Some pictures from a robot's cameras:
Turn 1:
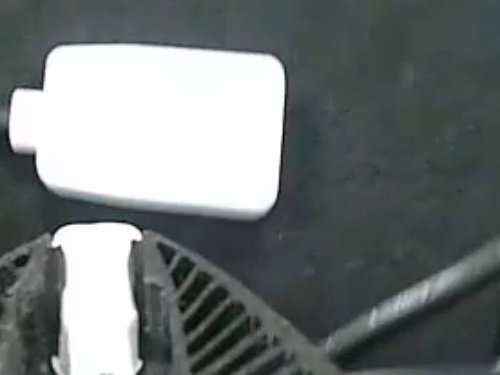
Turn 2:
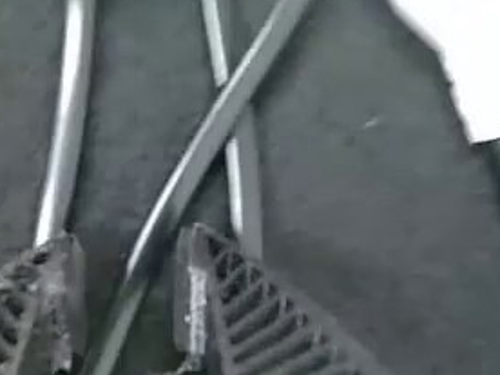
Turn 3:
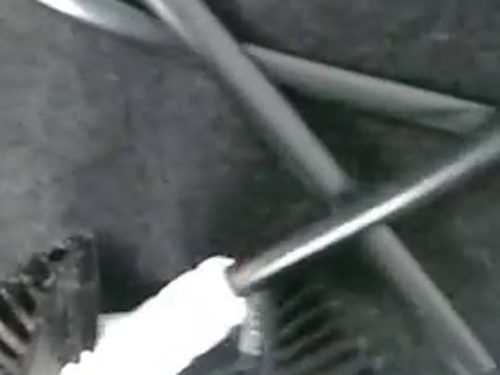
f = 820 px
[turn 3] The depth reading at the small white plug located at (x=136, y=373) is 114 millimetres.
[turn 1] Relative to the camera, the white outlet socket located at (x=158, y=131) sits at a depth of 167 millimetres.
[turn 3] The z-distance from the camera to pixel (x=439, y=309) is 110 millimetres.
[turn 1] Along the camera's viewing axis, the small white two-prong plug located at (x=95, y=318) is 123 millimetres out.
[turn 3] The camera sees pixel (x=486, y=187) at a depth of 105 millimetres.
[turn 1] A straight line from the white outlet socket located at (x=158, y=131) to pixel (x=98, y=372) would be 61 millimetres long.
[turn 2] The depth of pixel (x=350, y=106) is 137 millimetres.
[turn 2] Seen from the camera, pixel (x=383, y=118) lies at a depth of 139 millimetres.
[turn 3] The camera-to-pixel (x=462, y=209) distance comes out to 107 millimetres.
